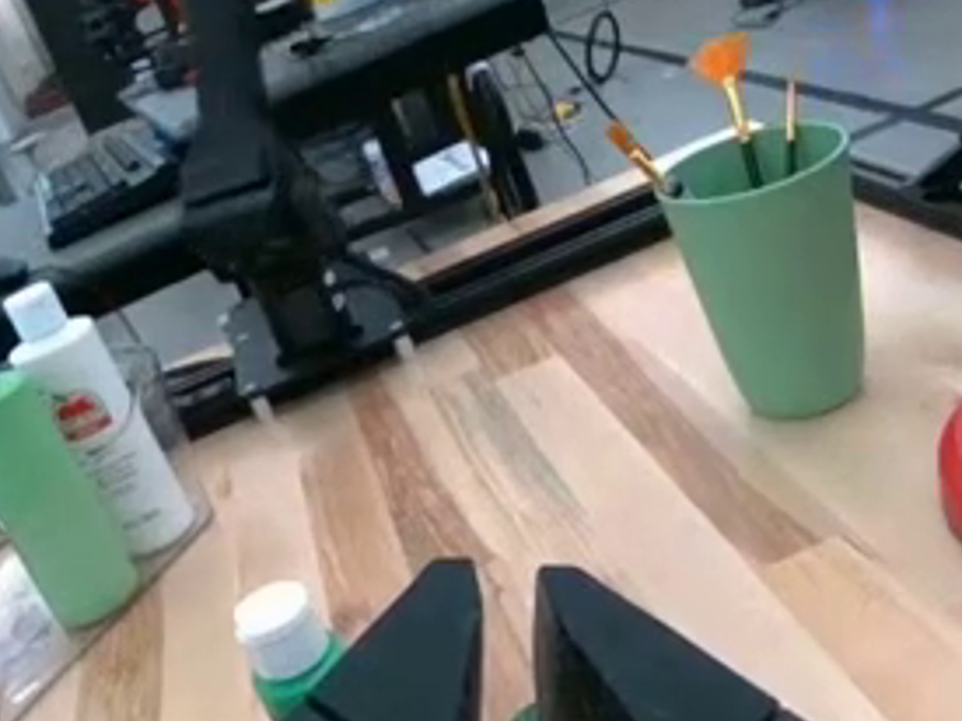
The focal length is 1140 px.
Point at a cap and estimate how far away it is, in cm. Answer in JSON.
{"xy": [281, 631], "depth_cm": 37.8}
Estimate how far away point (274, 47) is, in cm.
133.7
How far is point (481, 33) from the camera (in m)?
1.23
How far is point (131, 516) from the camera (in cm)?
64.5
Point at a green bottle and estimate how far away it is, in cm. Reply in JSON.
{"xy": [40, 495], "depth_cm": 58.6}
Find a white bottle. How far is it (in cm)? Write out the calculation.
Position in the image: (64, 358)
Opposite edges: (19, 291), (177, 538)
Span in the image = √((177 - 19)² + (538 - 291)²) = 293 px
Real span ≈ 16.6 cm
Depth = focal length · real span / span in the image = 1140 · 16.6 / 293 = 64.6 cm
